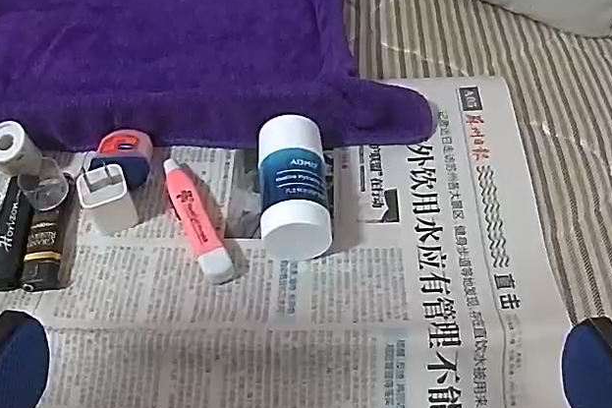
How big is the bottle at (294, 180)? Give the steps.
Real size ≈ 8.1 cm
Edge pixels: (292, 114), (297, 260)
Apparent size = sqrt((297 - 292)^2 + (260 - 114)^2) = 146 px
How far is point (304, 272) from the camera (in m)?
0.31
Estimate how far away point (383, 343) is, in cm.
27.2
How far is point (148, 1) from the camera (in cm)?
47.6
